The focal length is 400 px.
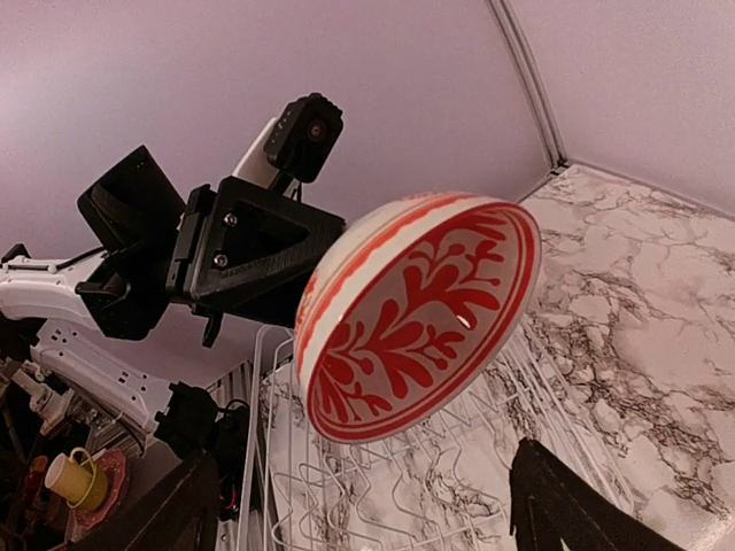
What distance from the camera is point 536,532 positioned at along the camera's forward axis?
0.076 m

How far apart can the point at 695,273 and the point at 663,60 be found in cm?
27.4

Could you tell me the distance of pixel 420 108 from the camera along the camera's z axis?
613 mm

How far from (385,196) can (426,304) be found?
1.647 feet

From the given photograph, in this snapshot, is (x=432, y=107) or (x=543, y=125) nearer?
(x=432, y=107)

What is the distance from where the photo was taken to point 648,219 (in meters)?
0.454

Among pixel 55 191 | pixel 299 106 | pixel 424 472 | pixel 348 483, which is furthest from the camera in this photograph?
pixel 55 191

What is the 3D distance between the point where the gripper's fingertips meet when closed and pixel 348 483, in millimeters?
373

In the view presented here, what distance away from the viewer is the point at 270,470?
0.482m

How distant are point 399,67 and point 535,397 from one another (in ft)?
1.691

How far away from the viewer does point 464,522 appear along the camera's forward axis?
31.2 centimetres

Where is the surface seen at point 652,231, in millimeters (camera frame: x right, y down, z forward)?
(403, -56, 436)

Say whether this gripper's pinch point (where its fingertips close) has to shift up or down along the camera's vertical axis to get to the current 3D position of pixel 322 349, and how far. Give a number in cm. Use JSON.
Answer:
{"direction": "up", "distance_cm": 3.0}

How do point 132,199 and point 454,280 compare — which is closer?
point 454,280

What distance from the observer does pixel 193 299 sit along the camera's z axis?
0.181 meters

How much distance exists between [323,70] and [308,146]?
381mm

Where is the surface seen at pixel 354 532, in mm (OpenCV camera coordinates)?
(-4, 275, 358)

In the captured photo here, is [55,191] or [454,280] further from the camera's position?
[55,191]

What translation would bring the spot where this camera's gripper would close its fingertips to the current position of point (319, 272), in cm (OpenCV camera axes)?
(-1.3, -5.2, 3.3)

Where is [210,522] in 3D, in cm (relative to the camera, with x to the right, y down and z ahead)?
(-3.8, 6.5, 8.4)

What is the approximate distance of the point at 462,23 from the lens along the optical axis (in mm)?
565

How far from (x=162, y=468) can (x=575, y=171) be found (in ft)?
3.012

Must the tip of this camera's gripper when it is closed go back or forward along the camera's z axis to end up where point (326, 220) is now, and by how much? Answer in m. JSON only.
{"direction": "forward", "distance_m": 0.069}

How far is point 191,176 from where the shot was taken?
1.836 ft

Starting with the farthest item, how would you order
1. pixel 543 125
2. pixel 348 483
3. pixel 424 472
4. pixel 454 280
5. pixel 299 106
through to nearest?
pixel 543 125
pixel 348 483
pixel 424 472
pixel 299 106
pixel 454 280

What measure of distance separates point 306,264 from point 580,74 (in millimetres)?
608

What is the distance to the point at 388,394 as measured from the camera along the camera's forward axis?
17.5 cm
